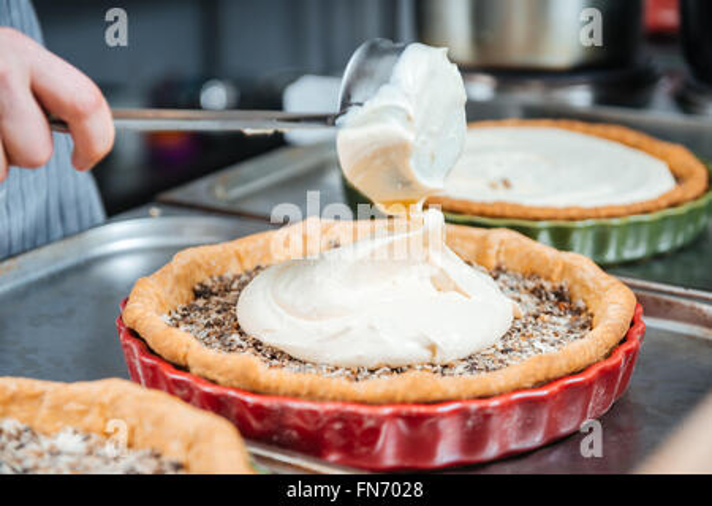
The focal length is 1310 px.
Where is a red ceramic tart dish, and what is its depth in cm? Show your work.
Pixel: (402, 424)
Edges: (132, 377), (606, 410)
Size in the image = √((606 - 132)² + (410 - 377)²) = 475 px
Real size ≈ 23.2 cm
Distance = focal length · real size / size in the image = 1310 · 23.2 / 475 = 64.0 cm
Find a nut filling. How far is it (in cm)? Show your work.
Pixel: (510, 350)
Edges: (165, 318), (589, 328)
Size in the image = √((589 - 165)² + (328 - 318)²) = 424 px
Real size ≈ 23.8 cm
Distance = focal length · real size / size in the image = 1310 · 23.8 / 424 = 73.5 cm
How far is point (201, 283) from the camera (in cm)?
78.7
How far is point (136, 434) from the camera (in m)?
0.606
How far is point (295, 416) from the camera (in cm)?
62.9
